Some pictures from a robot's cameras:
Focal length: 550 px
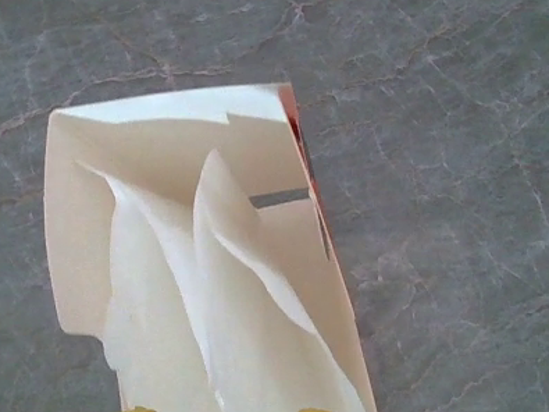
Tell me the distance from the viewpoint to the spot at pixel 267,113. 11.9 cm.
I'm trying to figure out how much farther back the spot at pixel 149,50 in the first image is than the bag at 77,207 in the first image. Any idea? 14.2 cm.
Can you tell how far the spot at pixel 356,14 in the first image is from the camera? 26.6 cm.
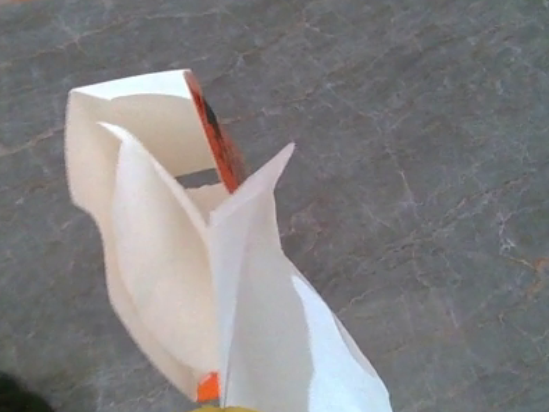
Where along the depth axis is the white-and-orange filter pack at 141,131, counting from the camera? 23.2 cm.
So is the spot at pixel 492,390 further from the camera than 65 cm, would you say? No.
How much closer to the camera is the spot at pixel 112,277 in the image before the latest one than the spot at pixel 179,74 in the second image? 10.8 cm.
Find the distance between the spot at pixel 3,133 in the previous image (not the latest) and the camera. 24.9 cm.
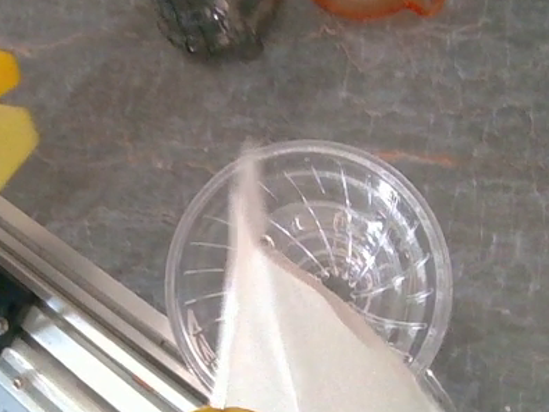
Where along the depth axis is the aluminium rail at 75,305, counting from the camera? 42.1 cm.
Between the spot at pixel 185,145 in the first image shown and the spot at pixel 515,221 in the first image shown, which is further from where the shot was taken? The spot at pixel 515,221 in the first image shown.
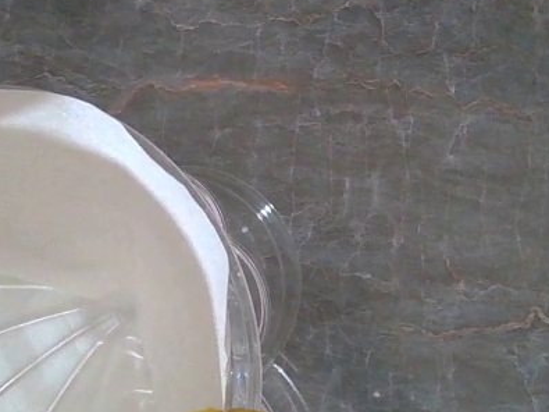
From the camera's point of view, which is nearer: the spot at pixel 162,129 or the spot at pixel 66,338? The spot at pixel 66,338.
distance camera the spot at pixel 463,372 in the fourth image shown 25.6 cm.
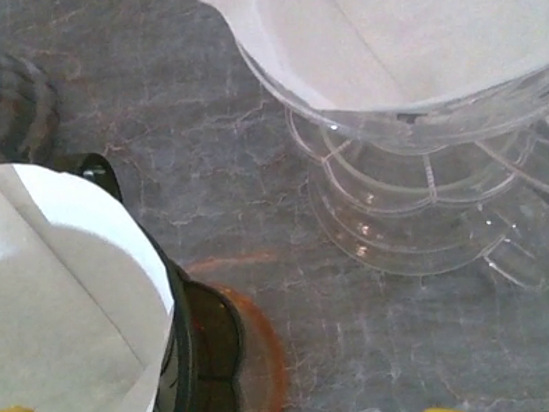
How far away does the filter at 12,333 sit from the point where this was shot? 17.2 cm.
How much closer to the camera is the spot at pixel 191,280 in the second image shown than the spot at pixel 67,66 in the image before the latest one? 4.6 cm.
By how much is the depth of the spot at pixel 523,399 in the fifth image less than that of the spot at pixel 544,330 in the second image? 5.1 cm.
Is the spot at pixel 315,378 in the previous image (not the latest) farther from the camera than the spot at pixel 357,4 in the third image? No.
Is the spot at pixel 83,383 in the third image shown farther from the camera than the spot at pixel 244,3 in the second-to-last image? Yes.
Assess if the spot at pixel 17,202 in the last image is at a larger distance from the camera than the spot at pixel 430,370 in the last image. No.
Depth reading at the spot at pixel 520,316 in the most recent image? 27.5 cm.
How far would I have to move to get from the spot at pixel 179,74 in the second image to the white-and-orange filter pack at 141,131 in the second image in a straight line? 2.9 cm.
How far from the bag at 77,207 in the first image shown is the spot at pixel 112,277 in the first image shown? 1.7 cm.
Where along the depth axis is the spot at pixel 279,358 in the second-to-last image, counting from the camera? 26.3 cm.
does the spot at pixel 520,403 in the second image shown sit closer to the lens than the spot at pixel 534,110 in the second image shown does Yes.
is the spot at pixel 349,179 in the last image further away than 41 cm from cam No.
